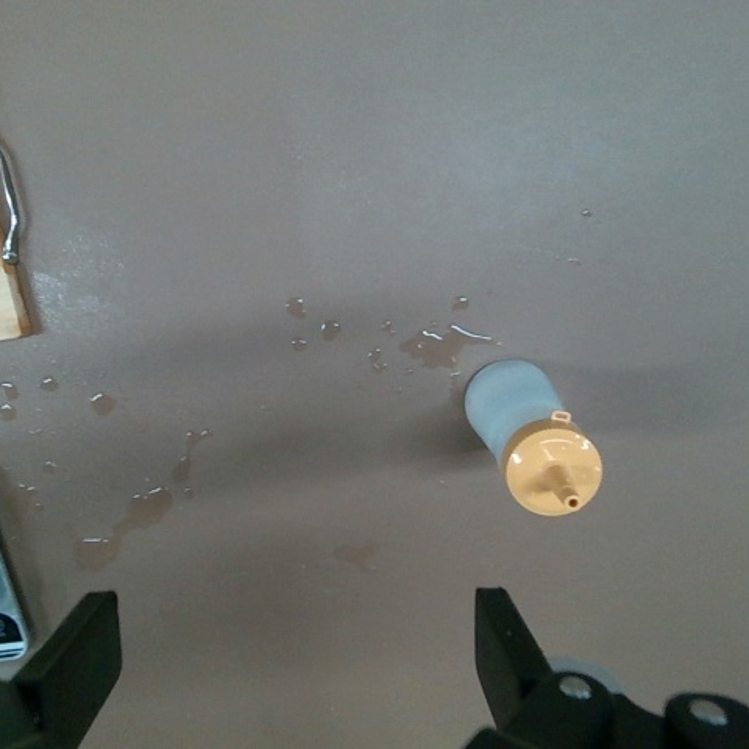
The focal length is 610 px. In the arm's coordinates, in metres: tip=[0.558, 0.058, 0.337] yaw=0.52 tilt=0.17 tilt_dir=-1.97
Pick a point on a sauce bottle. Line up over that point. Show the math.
Sauce bottle: pixel (523, 418)
Going straight down, the gripper lands at: (376, 359)
Error right in the picture ≈ 0.099 m
Error up in the picture ≈ -0.016 m
Picture right, in the arm's axes = (cos(yaw), sin(yaw)) = (cos(0.52), sin(0.52)) = (0.868, 0.497)
Picture up, in the arm's axes = (-sin(yaw), cos(yaw)) = (-0.497, 0.868)
Move = error right × picture right + error up × picture up = 0.099 × (0.868, 0.497) + (-0.016) × (-0.497, 0.868) = (0.094, 0.035) m
Target = tip + move = (0.558, 0.058) + (0.094, 0.035) = (0.652, 0.093) m
Distance to move = √(0.094² + 0.035²) = 0.100 m
Lined up to begin with (within 0.02 m)? 0.100 ≥ 0.02, so no
